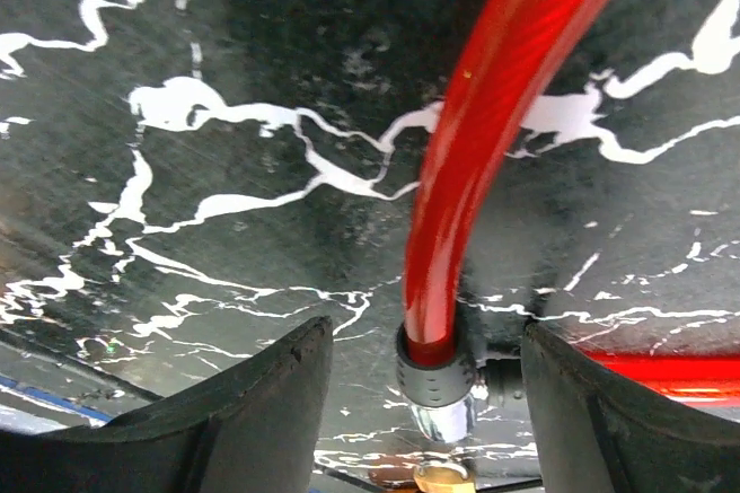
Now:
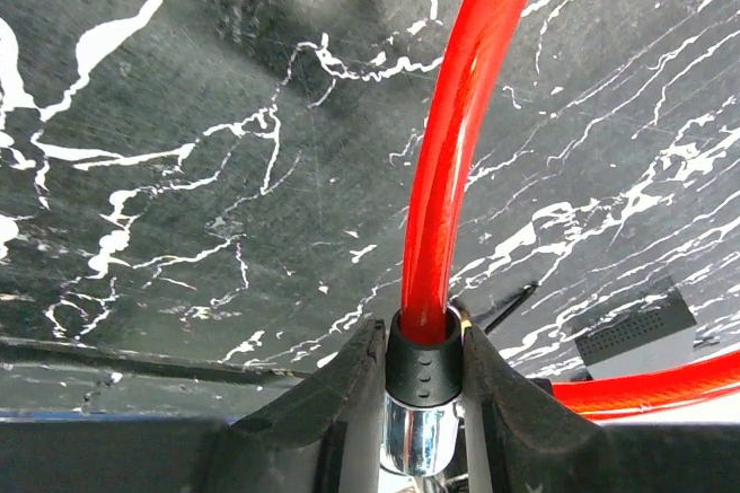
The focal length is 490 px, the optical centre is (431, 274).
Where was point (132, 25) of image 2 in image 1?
[263, 203]
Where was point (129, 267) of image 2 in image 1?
[169, 340]
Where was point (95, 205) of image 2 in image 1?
[161, 295]
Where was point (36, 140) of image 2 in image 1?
[132, 241]
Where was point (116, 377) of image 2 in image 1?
[119, 393]
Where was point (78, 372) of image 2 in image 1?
[86, 378]
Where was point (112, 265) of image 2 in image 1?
[154, 334]
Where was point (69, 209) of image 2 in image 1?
[136, 290]
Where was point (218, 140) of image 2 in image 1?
[301, 295]
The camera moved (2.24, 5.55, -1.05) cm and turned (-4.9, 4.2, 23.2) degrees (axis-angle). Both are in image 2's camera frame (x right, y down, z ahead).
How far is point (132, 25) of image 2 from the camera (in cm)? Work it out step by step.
Same point in image 1: (263, 203)
Lens distortion: small
With the camera's turn undone = (263, 203) rotated by (4.9, -4.2, -23.2) degrees = (197, 241)
Parallax in y = 241 − 25 = 216 px
Pixels from centre = 241 − 274 = -33 px
Depth = (focal length × move down − pixels from centre × move ahead) / parallax = (490 × 5.55 − (-33) × (-1.05)) / 216 = (2719.5 − 34.65) / 216 = 2684.85 / 216 = 12.4 cm
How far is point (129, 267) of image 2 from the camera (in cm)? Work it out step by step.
Same point in image 1: (169, 340)
Lens distortion: small
With the camera's turn undone = (169, 340) rotated by (4.9, -4.2, -23.2) degrees = (168, 408)
Parallax in y = 408 − 267 = 141 px
Pixels from centre = 408 − 274 = 134 px
Depth = (focal length × move down − pixels from centre × move ahead) / parallax = (490 × 5.55 − 134 × (-1.05)) / 141 = (2719.5 − (-140.7)) / 141 = 2860.2 / 141 = 20.3 cm
